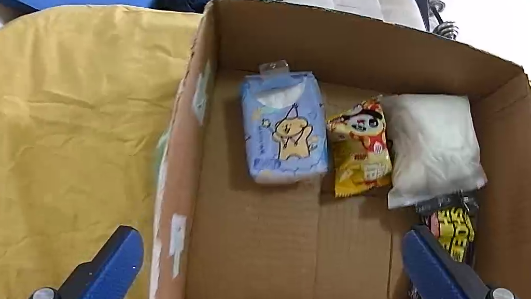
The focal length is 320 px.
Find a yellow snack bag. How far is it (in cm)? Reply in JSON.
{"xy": [356, 132], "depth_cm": 27.4}
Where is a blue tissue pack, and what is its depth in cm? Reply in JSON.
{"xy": [284, 121], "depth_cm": 27.4}
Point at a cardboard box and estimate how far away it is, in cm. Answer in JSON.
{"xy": [293, 271], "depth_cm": 26.9}
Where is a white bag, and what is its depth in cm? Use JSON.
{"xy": [431, 132], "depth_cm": 26.7}
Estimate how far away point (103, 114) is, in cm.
29.8
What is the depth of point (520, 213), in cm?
23.8
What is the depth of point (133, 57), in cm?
32.3
